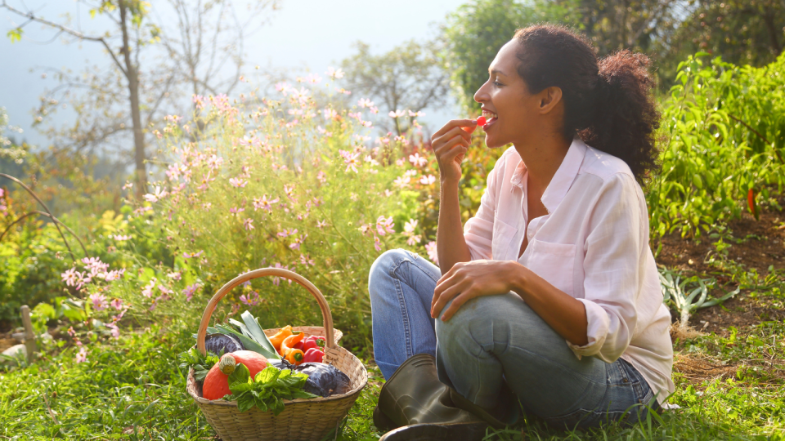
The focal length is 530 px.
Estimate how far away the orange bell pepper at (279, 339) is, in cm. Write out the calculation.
Edges: (270, 342), (292, 327)
Actual span ≈ 9.8 cm
Span in the image = sqrt((292 - 270)^2 + (342 - 327)^2) = 27 px
Depth = focal length * actual span / span in the image = 530 * 9.8 / 27 = 192.4 cm
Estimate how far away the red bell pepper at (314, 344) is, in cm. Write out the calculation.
Edges: (302, 341), (325, 341)
Actual span ≈ 8.4 cm
Span in the image = 325 - 302 = 23 px
Depth = focal length * actual span / span in the image = 530 * 8.4 / 23 = 193.6 cm
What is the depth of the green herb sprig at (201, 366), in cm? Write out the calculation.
Edges: (181, 354), (207, 373)
Actual span ≈ 10.3 cm
Span in the image = sqrt((207 - 181)^2 + (373 - 354)^2) = 32 px
Depth = focal length * actual span / span in the image = 530 * 10.3 / 32 = 170.6 cm
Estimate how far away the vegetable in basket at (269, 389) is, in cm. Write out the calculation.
Edges: (229, 387), (316, 395)
Actual span ≈ 24.0 cm
Span in the image = sqrt((316 - 229)^2 + (395 - 387)^2) = 87 px
Depth = focal length * actual span / span in the image = 530 * 24.0 / 87 = 146.2 cm
